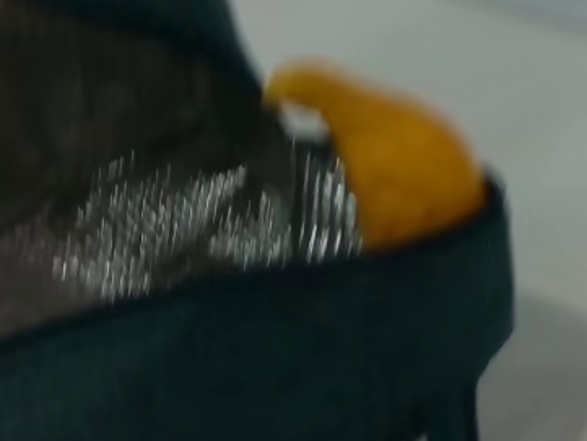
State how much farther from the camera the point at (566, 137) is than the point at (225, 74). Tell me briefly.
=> About 10.9cm.
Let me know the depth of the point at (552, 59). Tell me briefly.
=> Estimated at 50.3cm.
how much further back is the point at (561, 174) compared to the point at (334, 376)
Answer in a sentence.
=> My estimate is 18.6cm.
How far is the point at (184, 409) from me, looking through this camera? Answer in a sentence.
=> The camera is 23.5cm from the point at (184, 409).
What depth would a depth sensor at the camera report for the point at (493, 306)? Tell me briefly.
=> About 26.3cm.
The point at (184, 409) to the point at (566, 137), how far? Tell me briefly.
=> Straight line: 27.6cm.
